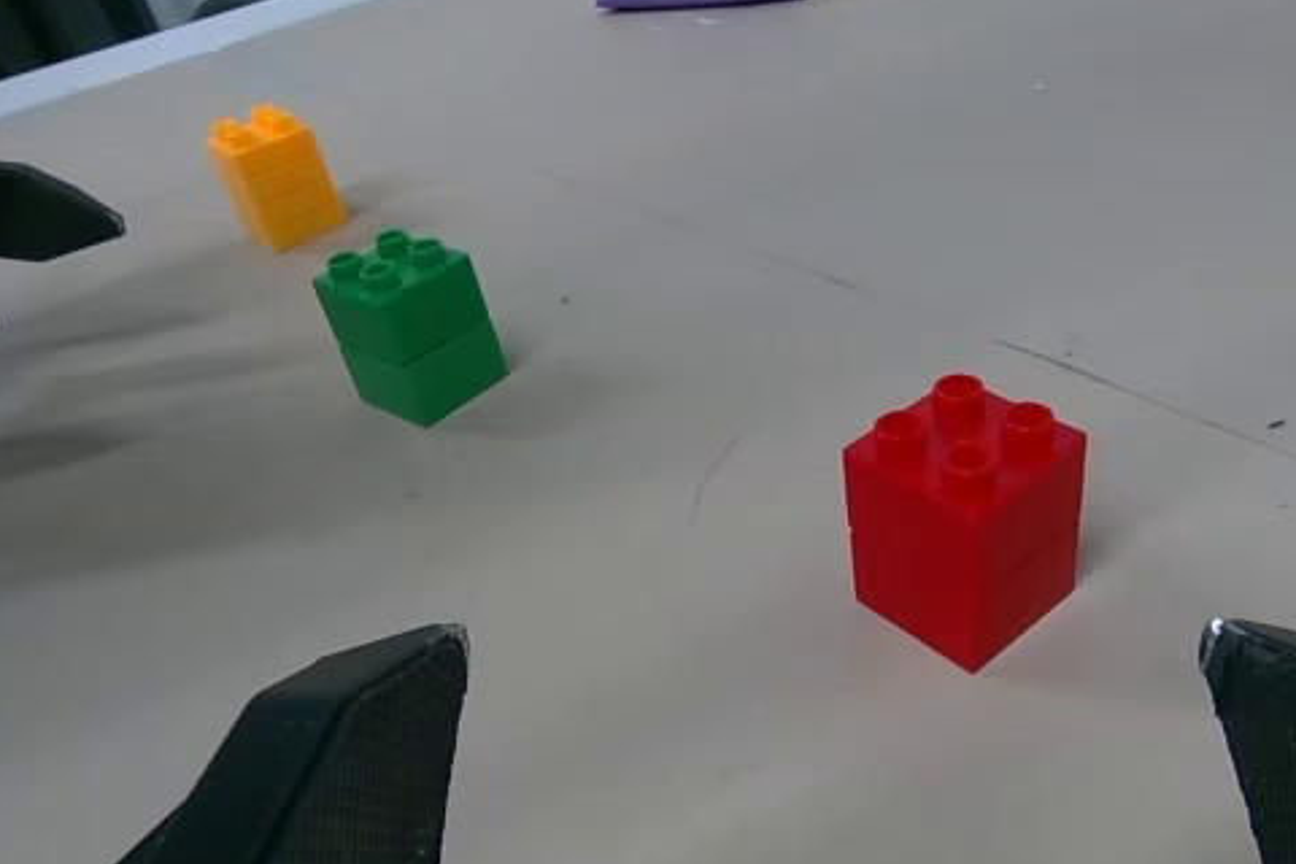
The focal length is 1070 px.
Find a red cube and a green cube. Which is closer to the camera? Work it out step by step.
Red cube: at (967, 479), depth ~ 16.8 cm
Green cube: at (398, 298), depth ~ 26.4 cm
Depths: 16.8 < 26.4
Closer to the camera: red cube
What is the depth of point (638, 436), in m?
0.262
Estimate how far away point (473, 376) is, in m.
0.287
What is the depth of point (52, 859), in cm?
18.6
